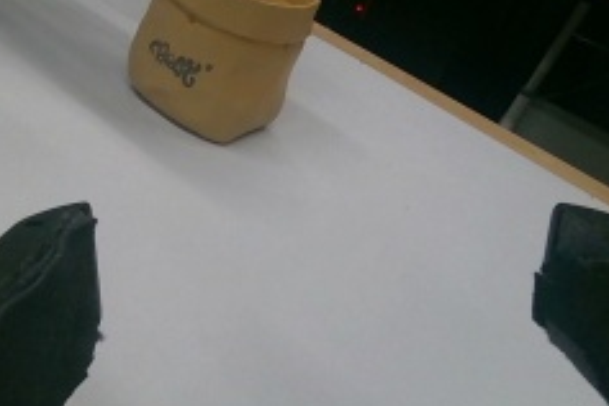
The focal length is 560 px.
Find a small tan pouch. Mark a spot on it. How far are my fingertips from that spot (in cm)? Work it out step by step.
Where the fingertips would meet: pixel (315, 227), depth ≈ 11.2 cm
Small tan pouch: pixel (217, 42), depth ≈ 25.7 cm
Forward = object depth - fingertip depth = 25.7 - 11.2 = 14.5 cm
Right of the fingertips ≈ -3.4 cm
Down from the fingertips ≈ -7.7 cm
Straight-line distance = sqrt(forward^2 + right^2 + down^2) = sqrt(14.5^2 + (-3.4)^2 + (-7.7)^2) = 16.8 cm
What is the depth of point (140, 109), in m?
0.291
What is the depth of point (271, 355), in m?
0.189
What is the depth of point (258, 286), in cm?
21.5
